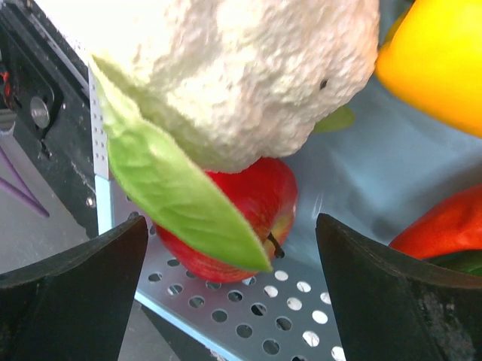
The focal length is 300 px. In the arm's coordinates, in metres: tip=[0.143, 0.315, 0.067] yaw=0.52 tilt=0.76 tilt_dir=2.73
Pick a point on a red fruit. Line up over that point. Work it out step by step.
Red fruit: at (263, 191)
Where the gripper would land: (271, 193)
Gap right in the image: about 0.019 m, after correcting for the viewing angle (in raw pixels, the point is left of the landing spot)
Gap up in the image: about 0.019 m
Image right, in the arm's axes = (cos(yaw), sin(yaw)) = (cos(0.52), sin(0.52)) = (0.868, 0.497)
Image up, in the arm's axes = (-sin(yaw), cos(yaw)) = (-0.497, 0.868)
Move = gap right * image right + gap up * image up = 0.019 * (0.868, 0.497) + 0.019 * (-0.497, 0.868) = (0.007, 0.026) m
New position = tip + move = (0.143, 0.315) + (0.007, 0.026) = (0.150, 0.341) m
Length of the move = sqrt(0.007^2 + 0.026^2) = 0.027 m
Already lined up (within 0.02 m)? 0.027 >= 0.02, so no
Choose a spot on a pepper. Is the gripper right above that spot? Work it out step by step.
Pepper: at (449, 229)
Where the gripper would land: (271, 193)
Gap right in the image: about 0.092 m
Gap up in the image: about 0.008 m, after correcting for the viewing angle (in raw pixels, the point is below the landing spot)
Image right, in the arm's axes = (cos(yaw), sin(yaw)) = (cos(0.52), sin(0.52)) = (0.868, 0.497)
Image up, in the arm's axes = (-sin(yaw), cos(yaw)) = (-0.497, 0.868)
Move = gap right * image right + gap up * image up = 0.092 * (0.868, 0.497) + 0.008 * (-0.497, 0.868) = (0.076, 0.053) m
New position = tip + move = (0.143, 0.315) + (0.076, 0.053) = (0.219, 0.368) m
Length of the move = sqrt(0.076^2 + 0.053^2) = 0.093 m
Lined up (within 0.02 m)? 0.093 >= 0.02, so no
